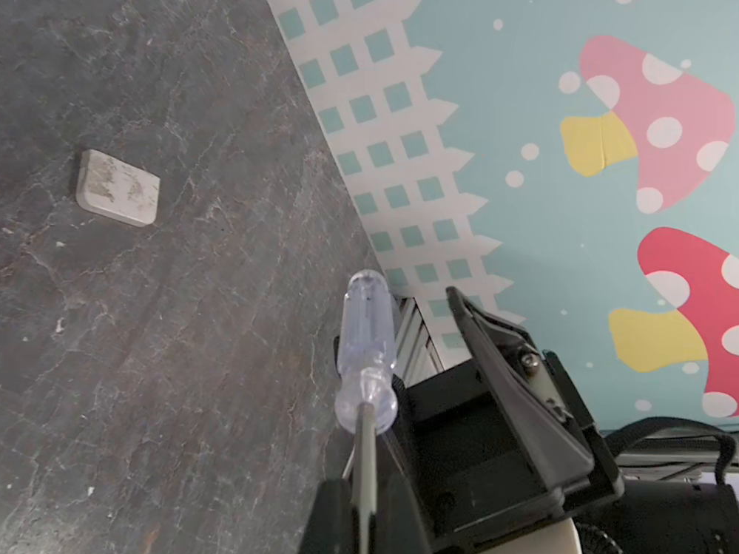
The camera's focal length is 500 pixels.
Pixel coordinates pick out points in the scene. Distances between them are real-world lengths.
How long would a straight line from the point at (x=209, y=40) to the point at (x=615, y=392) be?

674 mm

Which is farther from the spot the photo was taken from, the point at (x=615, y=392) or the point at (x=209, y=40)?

the point at (x=615, y=392)

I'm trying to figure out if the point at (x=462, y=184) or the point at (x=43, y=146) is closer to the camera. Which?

the point at (x=43, y=146)

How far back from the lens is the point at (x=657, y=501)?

242 mm

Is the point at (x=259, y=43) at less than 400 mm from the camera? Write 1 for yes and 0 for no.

0

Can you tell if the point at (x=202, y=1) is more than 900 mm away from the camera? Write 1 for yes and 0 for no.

0

